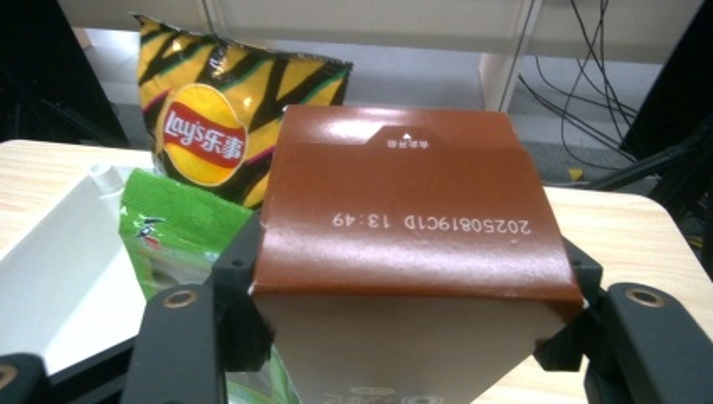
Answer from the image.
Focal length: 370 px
<question>Order point <528, 68> and point <471, 244> by distance to the camera: which is closest? Format: JSON</question>
<answer>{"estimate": "point <471, 244>"}</answer>
<question>Find the real distance, not the image one, between the brown carton at <404, 228> and point <387, 101>. [centimetres] No need to be exact. Format: JSON</question>
<answer>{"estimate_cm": 178}</answer>
<question>I want the depth gap: how far behind the brown carton at <404, 228> is point <184, 76>? [centimetres] No need to be exact. Format: JSON</question>
<answer>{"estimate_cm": 13}</answer>
<question>For the log: distance between point <471, 244> and point <184, 76>? [centimetres] No need to be exact. Format: JSON</question>
<answer>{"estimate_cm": 19}</answer>
